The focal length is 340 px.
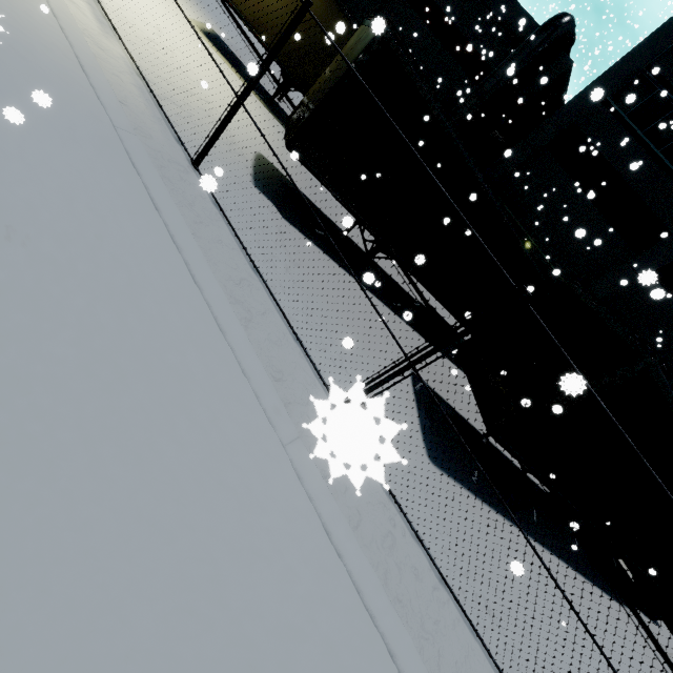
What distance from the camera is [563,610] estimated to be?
7.81 m

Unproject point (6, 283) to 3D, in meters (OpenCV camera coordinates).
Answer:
(-2.58, -0.41, 2.63)

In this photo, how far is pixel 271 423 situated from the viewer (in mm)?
3852

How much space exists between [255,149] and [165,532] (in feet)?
31.9

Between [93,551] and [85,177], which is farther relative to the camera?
[85,177]

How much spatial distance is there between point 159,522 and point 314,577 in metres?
1.60

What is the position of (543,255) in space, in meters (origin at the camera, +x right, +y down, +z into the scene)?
(10.75, -4.24, 17.50)

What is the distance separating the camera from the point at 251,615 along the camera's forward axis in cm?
263

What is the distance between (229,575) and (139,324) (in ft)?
7.81

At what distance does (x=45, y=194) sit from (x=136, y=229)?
834 mm

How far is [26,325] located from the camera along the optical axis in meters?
2.57

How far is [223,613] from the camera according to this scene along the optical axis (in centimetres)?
250

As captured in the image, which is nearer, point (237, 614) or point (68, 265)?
point (237, 614)

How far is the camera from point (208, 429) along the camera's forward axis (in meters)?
3.25

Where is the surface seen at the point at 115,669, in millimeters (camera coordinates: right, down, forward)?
(-1276, 1918, 1939)

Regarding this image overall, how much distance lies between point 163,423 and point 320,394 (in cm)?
254

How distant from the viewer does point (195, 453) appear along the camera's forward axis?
9.84 feet

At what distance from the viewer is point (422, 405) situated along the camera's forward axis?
8266 mm

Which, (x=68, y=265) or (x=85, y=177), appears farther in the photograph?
(x=85, y=177)

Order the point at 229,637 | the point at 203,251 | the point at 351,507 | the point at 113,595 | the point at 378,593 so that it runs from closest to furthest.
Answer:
the point at 113,595 < the point at 229,637 < the point at 378,593 < the point at 351,507 < the point at 203,251

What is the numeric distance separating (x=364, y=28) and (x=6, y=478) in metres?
9.52

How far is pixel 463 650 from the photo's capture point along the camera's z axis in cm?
441

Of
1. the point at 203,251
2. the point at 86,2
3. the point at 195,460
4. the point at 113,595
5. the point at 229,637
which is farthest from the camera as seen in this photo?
the point at 86,2
